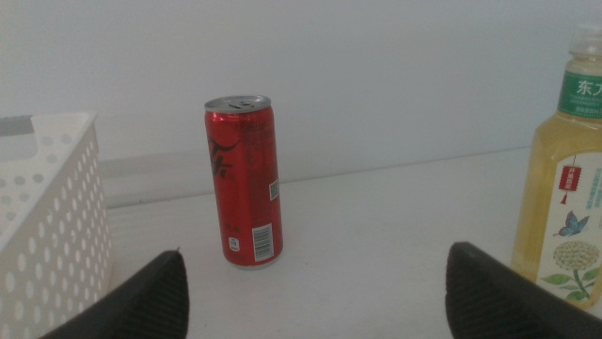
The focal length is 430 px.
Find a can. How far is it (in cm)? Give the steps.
Position in the image: (244, 184)
Endpoints: (213, 184), (278, 177)
Size in the image = √((278 - 213)² + (184 - 177)²) = 65 px
Actual size ≈ 5.3 cm
Distance from the camera = focal length · actual size / size in the image = 430 · 5.3 / 65 = 35.1 cm
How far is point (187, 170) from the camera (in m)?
0.520
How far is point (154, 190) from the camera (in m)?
0.520
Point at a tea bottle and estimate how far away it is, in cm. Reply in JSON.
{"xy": [564, 179], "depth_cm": 28.3}
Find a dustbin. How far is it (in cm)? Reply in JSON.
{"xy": [47, 226], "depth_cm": 22.8}
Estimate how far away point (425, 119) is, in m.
0.570
